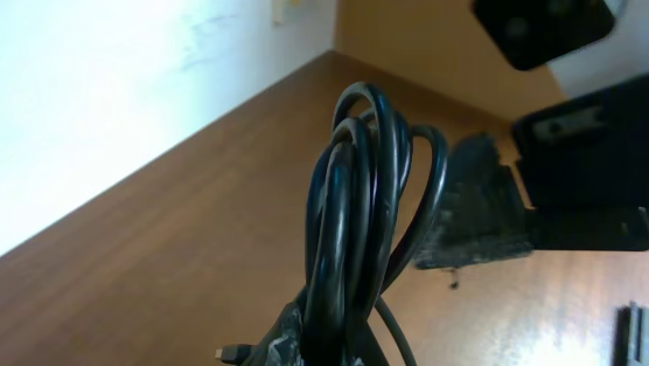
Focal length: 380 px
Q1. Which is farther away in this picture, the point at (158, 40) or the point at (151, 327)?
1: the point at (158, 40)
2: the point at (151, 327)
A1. 1: the point at (158, 40)

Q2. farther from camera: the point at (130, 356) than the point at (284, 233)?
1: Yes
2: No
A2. 2: No

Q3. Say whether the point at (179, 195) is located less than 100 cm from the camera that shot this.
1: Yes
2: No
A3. 1: Yes

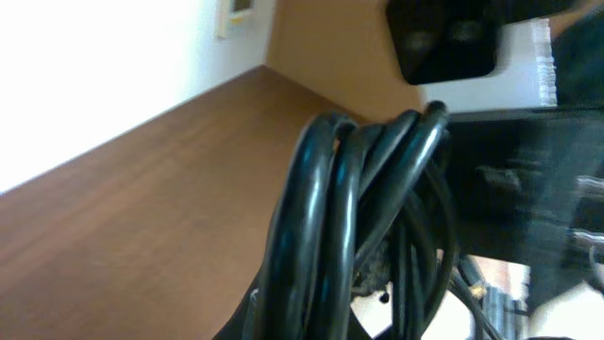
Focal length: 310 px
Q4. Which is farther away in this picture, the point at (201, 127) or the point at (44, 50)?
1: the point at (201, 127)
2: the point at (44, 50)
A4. 1: the point at (201, 127)

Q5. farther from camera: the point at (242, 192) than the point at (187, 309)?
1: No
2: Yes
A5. 2: Yes

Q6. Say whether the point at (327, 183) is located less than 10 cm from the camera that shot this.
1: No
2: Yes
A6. 2: Yes

